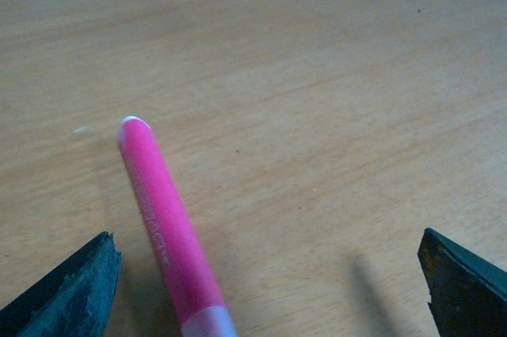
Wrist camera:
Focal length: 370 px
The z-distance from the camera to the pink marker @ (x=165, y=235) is 124 millimeters.
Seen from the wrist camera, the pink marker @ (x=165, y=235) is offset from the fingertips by 32 millimeters left.
